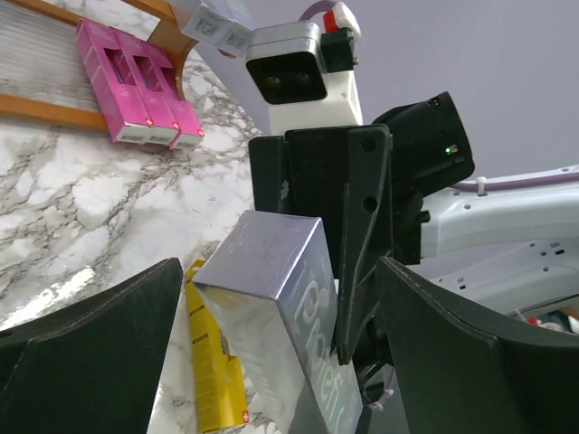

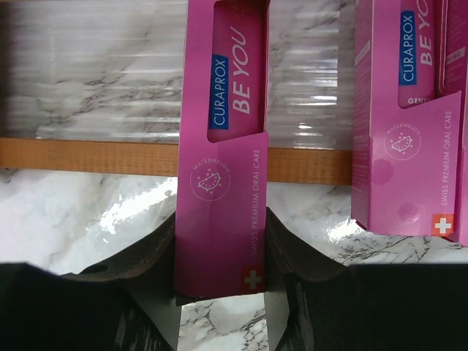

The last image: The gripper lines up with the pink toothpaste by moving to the right.
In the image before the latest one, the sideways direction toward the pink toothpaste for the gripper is left.
